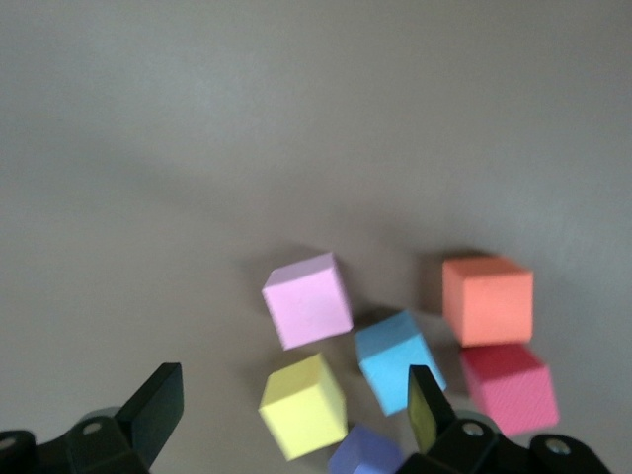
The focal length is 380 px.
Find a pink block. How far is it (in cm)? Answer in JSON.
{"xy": [303, 291], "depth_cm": 33.2}
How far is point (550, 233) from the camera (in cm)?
37.7
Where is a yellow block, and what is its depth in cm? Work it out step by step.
Location: (301, 409)
Edges: (286, 367), (320, 447)
Apparent size = sqrt((320 - 286)^2 + (447 - 367)^2) = 87 px
True size ≈ 8.4 cm
Depth = focal length * true size / apparent size = 380 * 8.4 / 87 = 36.7 cm
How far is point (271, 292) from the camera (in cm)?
33.3
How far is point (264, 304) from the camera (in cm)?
40.1
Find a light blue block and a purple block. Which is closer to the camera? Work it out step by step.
Light blue block: pixel (391, 346), depth ≈ 34.6 cm
Purple block: pixel (365, 453), depth ≈ 38.7 cm
Compare the depths: 34.6 < 38.7
Closer to the camera: light blue block
